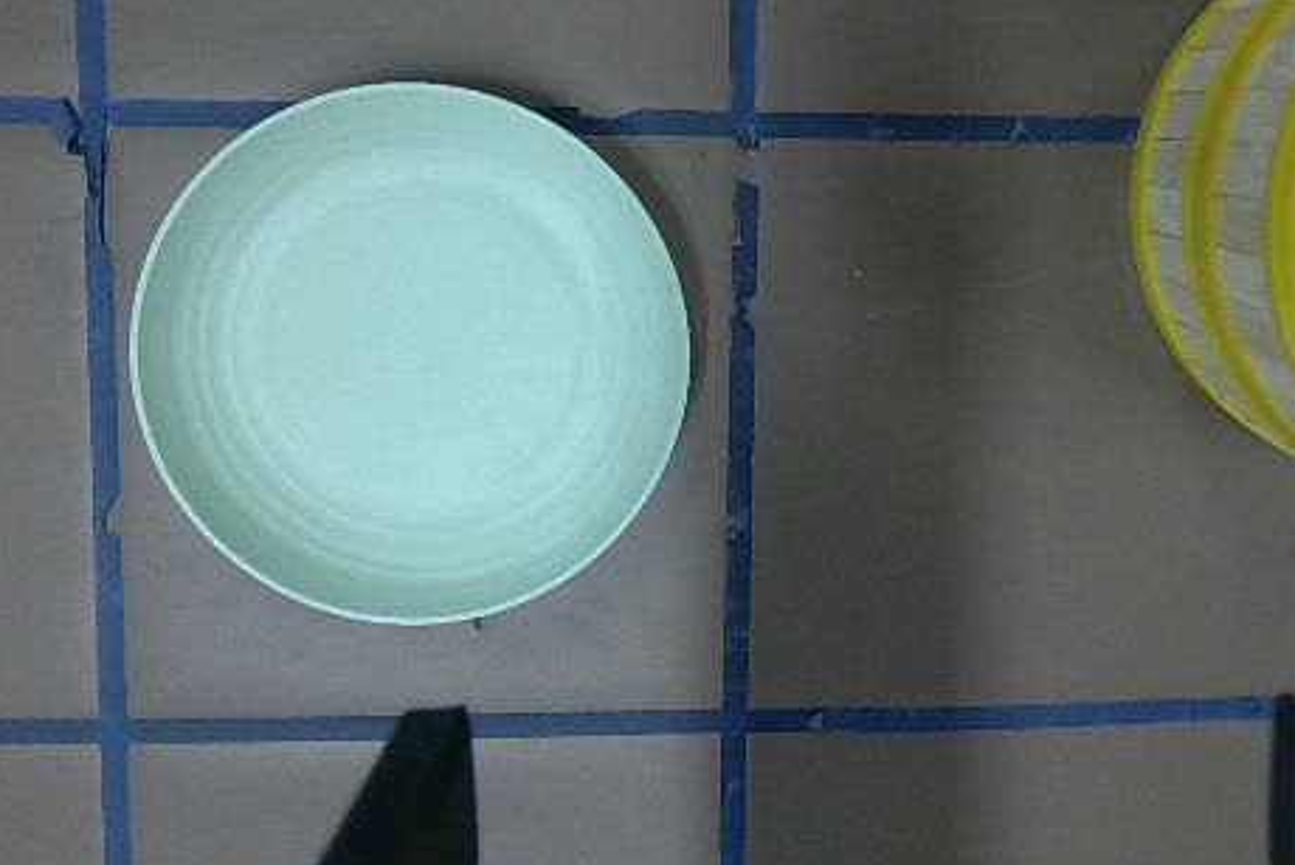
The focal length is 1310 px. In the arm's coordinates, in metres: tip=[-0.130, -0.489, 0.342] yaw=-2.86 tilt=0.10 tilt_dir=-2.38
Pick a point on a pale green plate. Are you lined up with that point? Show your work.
Pale green plate: at (409, 356)
Where the gripper would land: (719, 358)
Offset right in the image ≈ -0.119 m
Offset up in the image ≈ 0.005 m
Image right, in the arm's axes = (cos(yaw), sin(yaw)) = (cos(-2.86), sin(-2.86)) = (-0.961, -0.278)
Image up, in the arm's axes = (-sin(yaw), cos(yaw)) = (0.278, -0.961)
Move = offset right * image right + offset up * image up = -0.119 * (-0.961, -0.278) + 0.005 * (0.278, -0.961) = (0.116, 0.028) m
Goal = tip + move = (-0.130, -0.489) + (0.116, 0.028) = (-0.014, -0.461) m
Distance to move = sqrt(0.116^2 + 0.028^2) = 0.119 m
Lined up (within 0.02 m)? 0.119 >= 0.02, so no
